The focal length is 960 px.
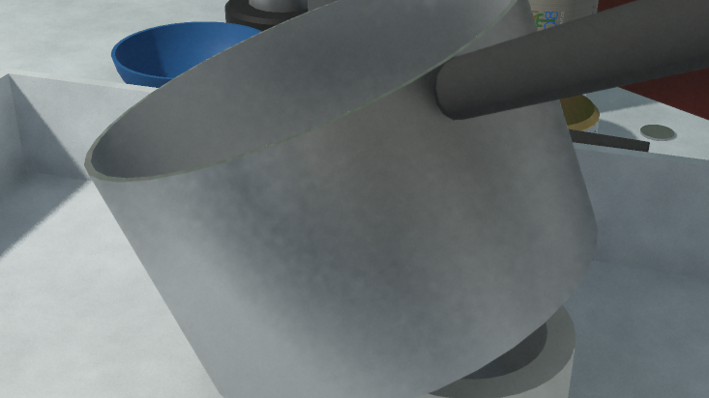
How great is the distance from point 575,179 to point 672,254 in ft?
0.605

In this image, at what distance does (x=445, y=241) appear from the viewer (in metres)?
0.346

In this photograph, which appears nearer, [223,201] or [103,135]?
[223,201]

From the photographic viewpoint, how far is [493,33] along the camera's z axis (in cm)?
34.6

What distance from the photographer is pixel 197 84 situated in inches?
19.36

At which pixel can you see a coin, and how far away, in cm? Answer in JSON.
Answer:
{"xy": [657, 132], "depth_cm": 72.6}

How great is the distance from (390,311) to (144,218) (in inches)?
3.85

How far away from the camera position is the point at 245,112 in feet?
1.666

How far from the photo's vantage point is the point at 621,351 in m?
0.495

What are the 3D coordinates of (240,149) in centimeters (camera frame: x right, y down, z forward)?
(-6.0, -2.6, 50.9)

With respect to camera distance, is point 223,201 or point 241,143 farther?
point 241,143

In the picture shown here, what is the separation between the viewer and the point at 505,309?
1.196ft

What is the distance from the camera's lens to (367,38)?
50.4 cm

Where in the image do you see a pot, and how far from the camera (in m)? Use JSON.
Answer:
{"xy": [403, 182], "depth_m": 0.334}

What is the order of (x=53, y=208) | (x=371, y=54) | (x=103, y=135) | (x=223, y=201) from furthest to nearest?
(x=53, y=208) → (x=371, y=54) → (x=103, y=135) → (x=223, y=201)

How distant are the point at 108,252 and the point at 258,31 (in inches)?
11.09

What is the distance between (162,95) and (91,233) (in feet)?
0.507

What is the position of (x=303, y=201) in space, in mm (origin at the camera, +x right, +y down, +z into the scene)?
(-18, 1, 331)

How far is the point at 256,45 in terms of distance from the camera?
50.3 centimetres
